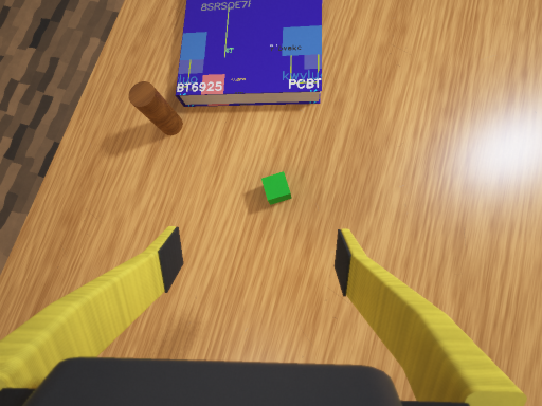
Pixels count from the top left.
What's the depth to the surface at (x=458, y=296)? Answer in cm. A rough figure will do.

Approx. 23cm

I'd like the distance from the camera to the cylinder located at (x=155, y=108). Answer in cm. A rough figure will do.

Approx. 24cm

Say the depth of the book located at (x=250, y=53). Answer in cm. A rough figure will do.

Approx. 27cm

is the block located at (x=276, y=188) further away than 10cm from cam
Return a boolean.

True

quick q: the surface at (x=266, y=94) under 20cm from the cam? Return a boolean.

False

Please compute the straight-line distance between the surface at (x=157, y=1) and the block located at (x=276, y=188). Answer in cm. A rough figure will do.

Approx. 28cm

